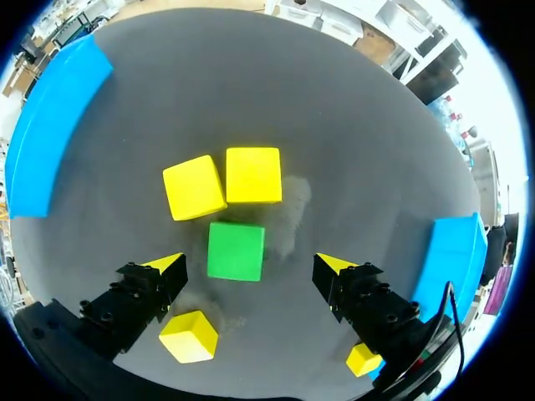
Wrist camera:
The distance between the lens and the green cube at [236, 251] is 3.3 in.
The physical width of the green cube at [236, 251] comes out to 1.1 in.
